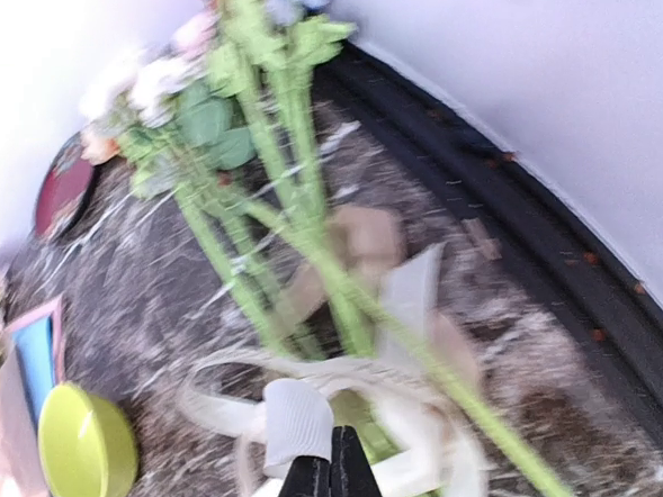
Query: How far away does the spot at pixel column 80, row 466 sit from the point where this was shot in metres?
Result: 0.255 m
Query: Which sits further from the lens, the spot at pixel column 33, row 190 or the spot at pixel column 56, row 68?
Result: the spot at pixel column 33, row 190
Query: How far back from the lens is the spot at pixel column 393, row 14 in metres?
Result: 0.243 m
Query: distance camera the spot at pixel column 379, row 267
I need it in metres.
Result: 0.210 m
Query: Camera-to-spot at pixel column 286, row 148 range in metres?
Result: 0.256 m
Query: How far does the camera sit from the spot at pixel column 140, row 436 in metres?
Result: 0.264 m
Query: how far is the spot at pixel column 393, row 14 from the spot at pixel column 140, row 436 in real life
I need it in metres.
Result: 0.384 m
